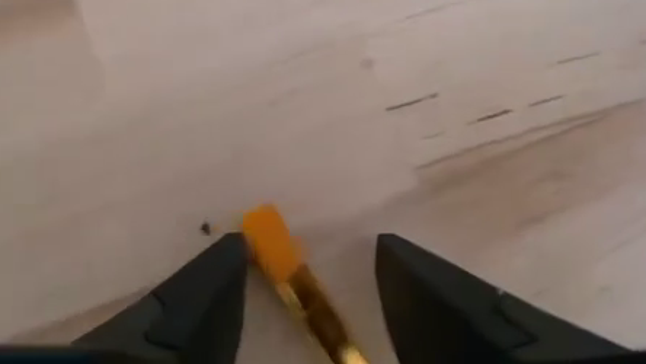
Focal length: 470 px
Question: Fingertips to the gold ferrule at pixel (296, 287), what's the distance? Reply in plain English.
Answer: I estimate 8 millimeters.

